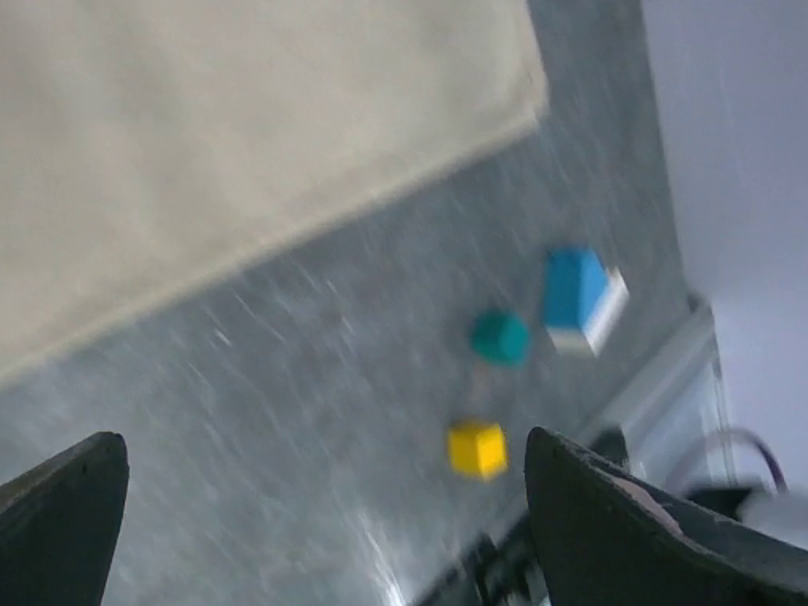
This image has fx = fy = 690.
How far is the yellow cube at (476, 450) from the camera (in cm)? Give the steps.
True span ≈ 3.7 cm
Edges: (448, 450), (506, 450)
Span in the image = 506 − 448 = 58 px
Distance from the camera = focal length × true span / span in the image = 690 × 3.7 / 58 = 44.0 cm
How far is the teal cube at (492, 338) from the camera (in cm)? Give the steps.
True span ≈ 3.8 cm
Edges: (471, 338), (528, 338)
Span in the image = 528 − 471 = 57 px
Distance from the camera = focal length × true span / span in the image = 690 × 3.8 / 57 = 46.0 cm
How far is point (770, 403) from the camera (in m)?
0.704
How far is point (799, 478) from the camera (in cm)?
72.1
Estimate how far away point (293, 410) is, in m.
0.373
